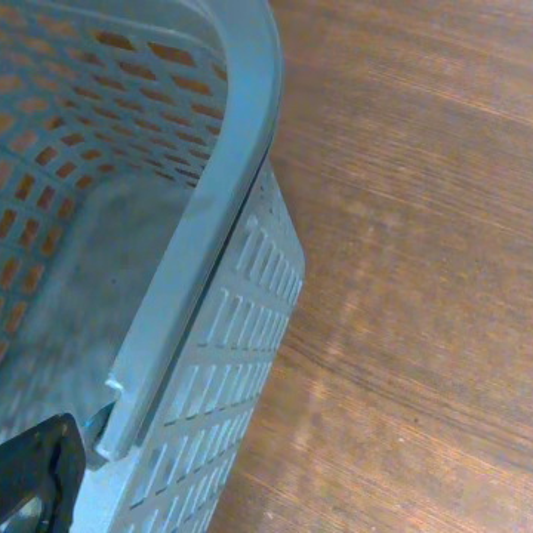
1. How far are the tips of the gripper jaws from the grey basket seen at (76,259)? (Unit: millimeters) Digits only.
414
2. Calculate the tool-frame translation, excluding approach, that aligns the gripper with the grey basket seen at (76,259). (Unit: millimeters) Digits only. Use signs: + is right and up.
[-227, -115]
